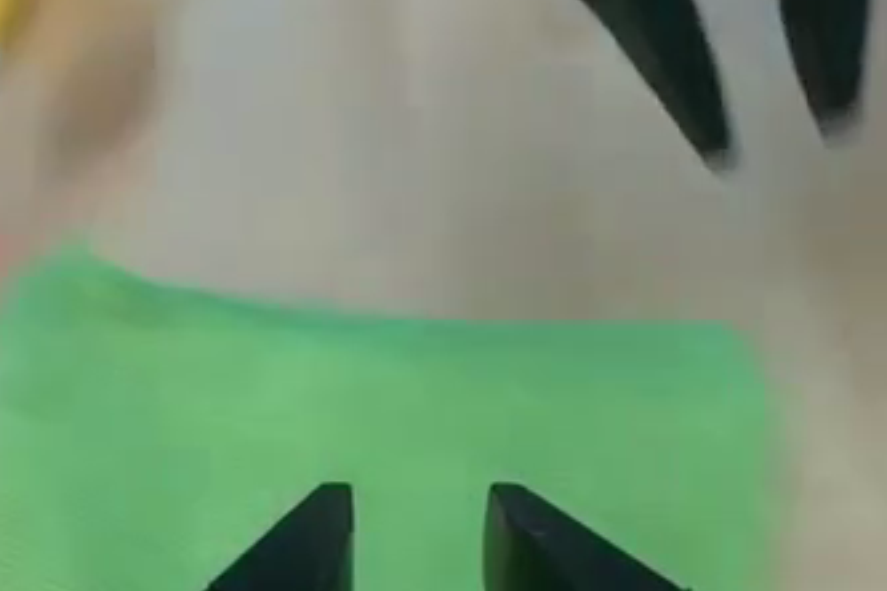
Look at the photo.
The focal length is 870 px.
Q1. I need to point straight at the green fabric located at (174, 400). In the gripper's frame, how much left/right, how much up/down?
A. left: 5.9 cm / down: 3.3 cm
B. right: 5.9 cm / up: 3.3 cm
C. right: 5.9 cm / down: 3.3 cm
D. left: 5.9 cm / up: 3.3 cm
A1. A. left: 5.9 cm / down: 3.3 cm

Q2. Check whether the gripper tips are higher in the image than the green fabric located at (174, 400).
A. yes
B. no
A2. B. no

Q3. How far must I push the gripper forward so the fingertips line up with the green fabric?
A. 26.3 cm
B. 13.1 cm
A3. B. 13.1 cm

